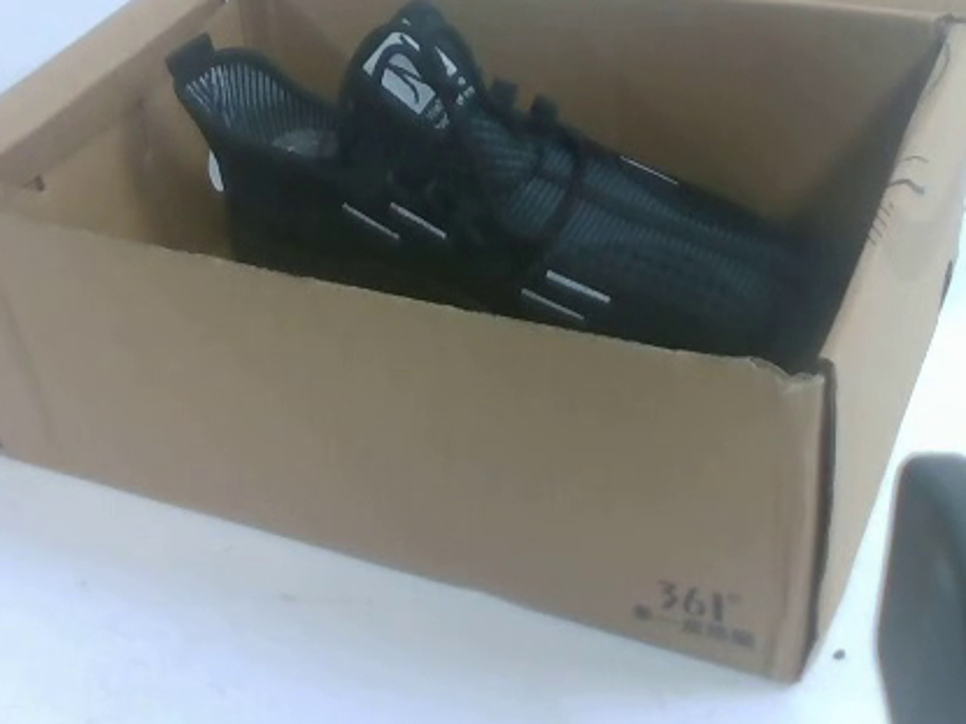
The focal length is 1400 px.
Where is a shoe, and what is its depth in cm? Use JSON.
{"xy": [424, 189], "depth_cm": 53.3}
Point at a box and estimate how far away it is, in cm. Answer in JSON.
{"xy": [671, 499], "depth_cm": 40.1}
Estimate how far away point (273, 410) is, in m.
0.452
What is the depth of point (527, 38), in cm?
58.6
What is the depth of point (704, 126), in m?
0.577
